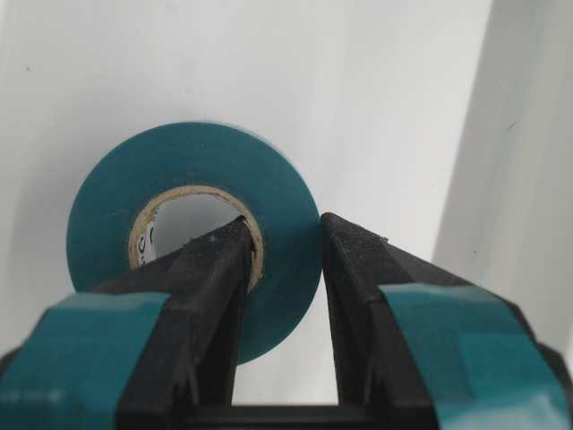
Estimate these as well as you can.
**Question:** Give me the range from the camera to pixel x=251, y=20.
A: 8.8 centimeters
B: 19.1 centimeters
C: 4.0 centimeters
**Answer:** B

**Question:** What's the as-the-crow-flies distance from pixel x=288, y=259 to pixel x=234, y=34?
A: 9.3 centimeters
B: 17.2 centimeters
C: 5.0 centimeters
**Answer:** A

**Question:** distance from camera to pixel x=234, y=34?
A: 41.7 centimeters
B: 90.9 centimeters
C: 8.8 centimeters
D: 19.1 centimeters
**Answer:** D

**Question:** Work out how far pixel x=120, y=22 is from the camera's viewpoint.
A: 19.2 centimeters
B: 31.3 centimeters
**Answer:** A

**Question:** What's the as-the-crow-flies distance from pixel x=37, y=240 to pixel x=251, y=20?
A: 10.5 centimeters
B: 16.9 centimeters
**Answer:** A

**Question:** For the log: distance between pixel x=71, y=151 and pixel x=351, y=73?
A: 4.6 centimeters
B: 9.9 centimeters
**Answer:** B

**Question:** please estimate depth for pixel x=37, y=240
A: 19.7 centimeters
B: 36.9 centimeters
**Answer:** A

